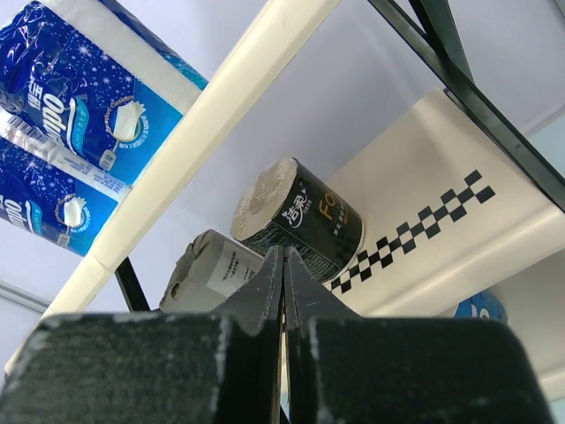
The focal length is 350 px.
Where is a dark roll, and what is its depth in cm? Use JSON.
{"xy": [300, 216], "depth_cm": 30.2}
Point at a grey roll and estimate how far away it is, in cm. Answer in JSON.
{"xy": [207, 269], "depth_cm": 37.3}
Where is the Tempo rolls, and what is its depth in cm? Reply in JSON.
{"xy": [79, 97], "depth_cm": 20.2}
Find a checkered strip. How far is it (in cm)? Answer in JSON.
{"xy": [424, 225], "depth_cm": 29.2}
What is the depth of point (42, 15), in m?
0.199
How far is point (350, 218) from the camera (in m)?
0.344
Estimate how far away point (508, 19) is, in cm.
47.2
